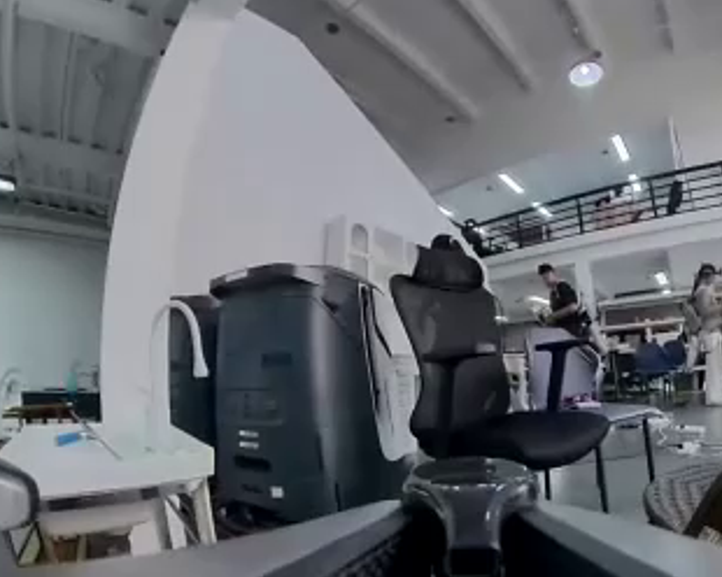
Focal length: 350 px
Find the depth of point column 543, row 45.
about 5.14 m

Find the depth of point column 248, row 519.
about 1.15 m

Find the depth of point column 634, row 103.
about 4.53 m

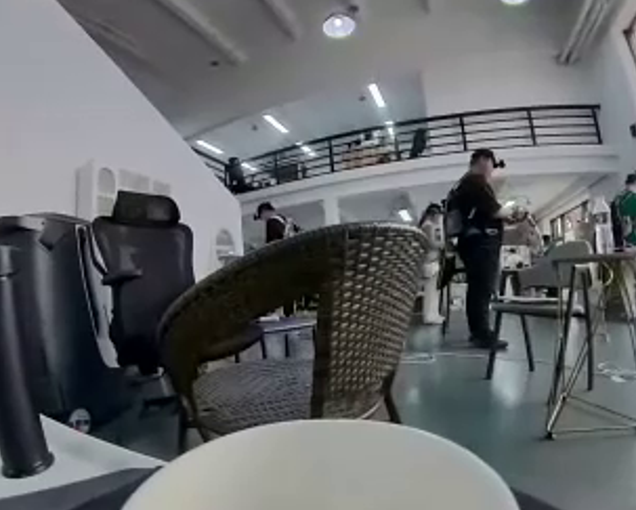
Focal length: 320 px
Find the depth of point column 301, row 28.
about 6.14 m

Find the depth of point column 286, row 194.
about 6.59 m

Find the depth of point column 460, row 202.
about 2.36 m

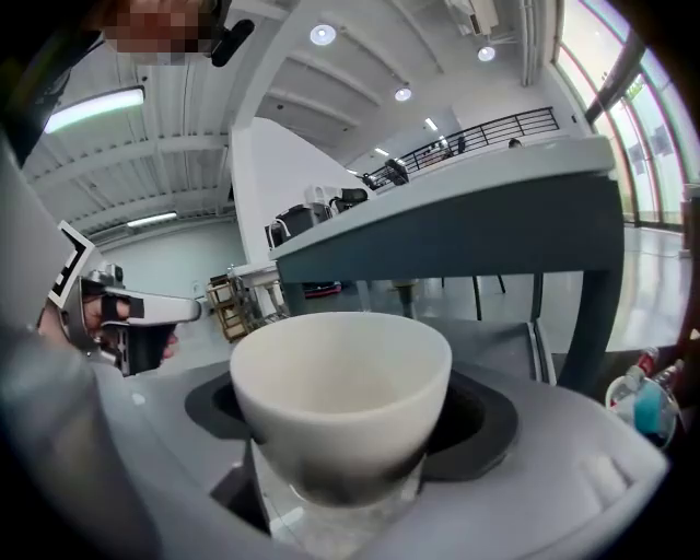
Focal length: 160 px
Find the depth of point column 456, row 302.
about 0.87 m

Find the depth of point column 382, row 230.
about 0.21 m

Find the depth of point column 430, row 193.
about 0.15 m

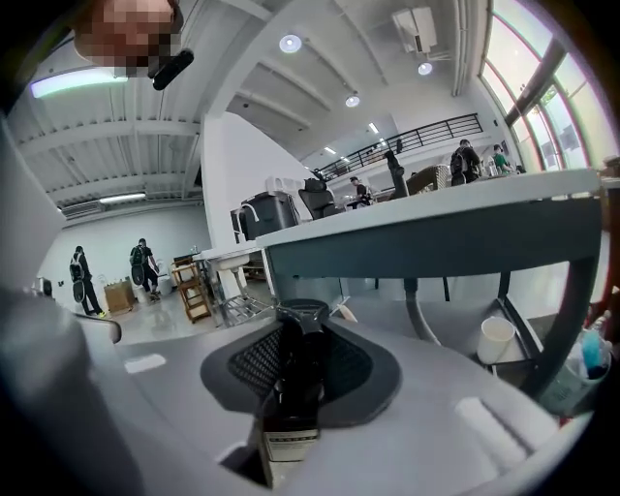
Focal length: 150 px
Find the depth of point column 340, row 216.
about 0.23 m

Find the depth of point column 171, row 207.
about 3.55 m

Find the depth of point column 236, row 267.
about 1.14 m

